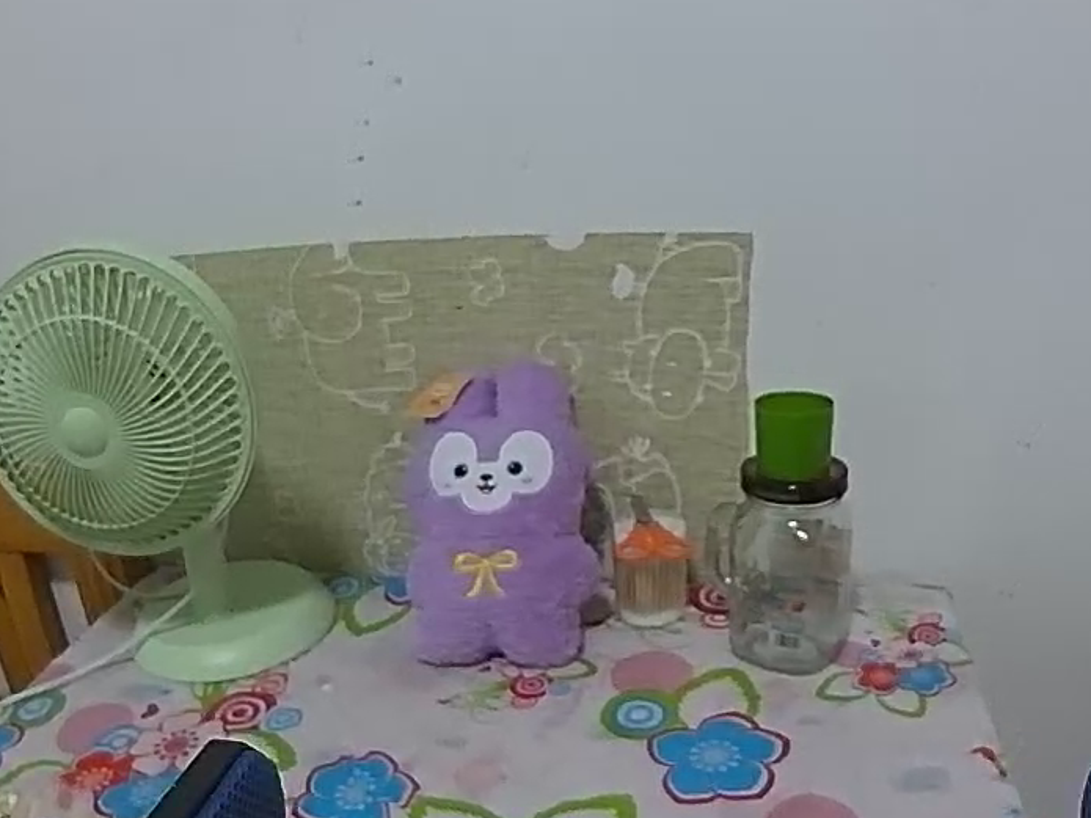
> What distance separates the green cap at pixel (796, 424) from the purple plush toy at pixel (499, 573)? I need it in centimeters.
Close to 22.7 centimeters.
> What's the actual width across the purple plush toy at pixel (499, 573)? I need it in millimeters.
It measures about 123 millimeters.
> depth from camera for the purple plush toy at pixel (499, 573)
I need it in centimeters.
65.8 centimeters from the camera.
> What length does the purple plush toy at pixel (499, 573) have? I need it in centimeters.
21.5 centimeters.
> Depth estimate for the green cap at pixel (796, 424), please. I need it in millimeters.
About 612 millimeters.
